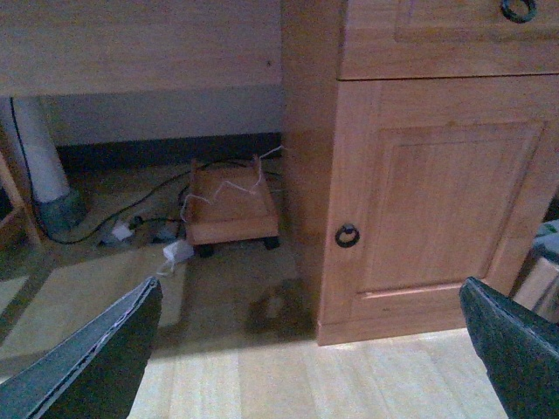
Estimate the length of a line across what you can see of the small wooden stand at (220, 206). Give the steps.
Actual size ≈ 25.2 cm
Endpoints: (187, 209), (274, 203)
Size in pixels = sqrt((274 - 187)^2 + (209 - 203)^2) = 87 px
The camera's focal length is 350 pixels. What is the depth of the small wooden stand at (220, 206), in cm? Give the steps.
Distance = focal length * actual size / size in pixels = 350 * 25.2 / 87 = 101.4 cm
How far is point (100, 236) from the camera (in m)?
1.114
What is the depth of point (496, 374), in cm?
8.6
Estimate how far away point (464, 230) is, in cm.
56.7
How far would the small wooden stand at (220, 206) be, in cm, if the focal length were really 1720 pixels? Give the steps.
Distance = focal length * actual size / size in pixels = 1720 * 25.2 / 87 = 498.2 cm
